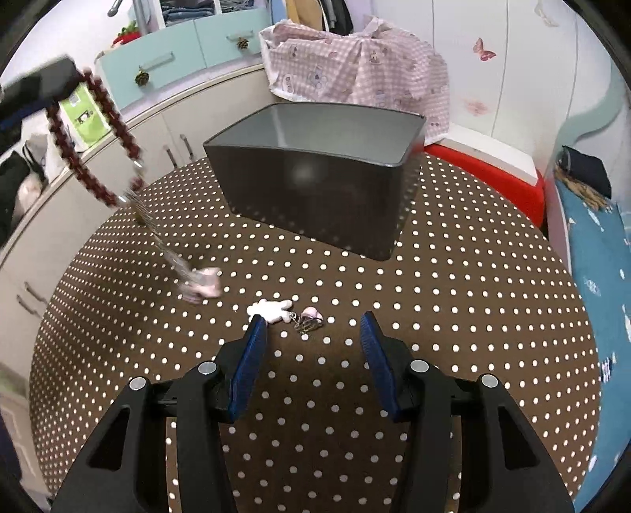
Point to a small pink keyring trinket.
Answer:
(311,314)

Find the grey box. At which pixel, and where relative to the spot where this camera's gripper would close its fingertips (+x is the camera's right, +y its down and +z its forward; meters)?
(316, 185), offset (0.002, -0.080, 0.004)

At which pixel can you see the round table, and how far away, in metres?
[434,296], 0.133 metres

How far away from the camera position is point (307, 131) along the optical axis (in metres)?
0.137

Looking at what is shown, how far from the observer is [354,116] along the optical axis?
0.492 feet

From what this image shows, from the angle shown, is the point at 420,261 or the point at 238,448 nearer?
the point at 238,448

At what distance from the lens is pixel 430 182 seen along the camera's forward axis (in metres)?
0.201

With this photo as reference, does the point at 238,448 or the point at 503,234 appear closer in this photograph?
the point at 238,448

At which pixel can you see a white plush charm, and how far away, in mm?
(270, 309), 139 mm

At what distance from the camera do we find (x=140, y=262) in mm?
189

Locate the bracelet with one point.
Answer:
(120, 129)

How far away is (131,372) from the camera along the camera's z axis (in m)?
0.123

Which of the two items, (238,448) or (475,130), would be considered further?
(475,130)

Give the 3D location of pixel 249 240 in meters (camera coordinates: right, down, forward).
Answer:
(-0.047, -0.017, 0.183)

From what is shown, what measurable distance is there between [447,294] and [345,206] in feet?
0.269

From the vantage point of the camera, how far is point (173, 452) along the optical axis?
0.091 metres

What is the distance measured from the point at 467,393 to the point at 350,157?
0.111 metres

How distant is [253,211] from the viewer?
0.188 meters

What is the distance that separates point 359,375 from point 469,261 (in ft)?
0.352

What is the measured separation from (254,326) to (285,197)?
87mm

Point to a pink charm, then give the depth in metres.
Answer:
(203, 286), 0.159 metres

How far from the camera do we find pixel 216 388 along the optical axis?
0.068 m

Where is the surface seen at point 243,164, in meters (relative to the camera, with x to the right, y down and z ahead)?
(-0.045, -0.066, 0.150)
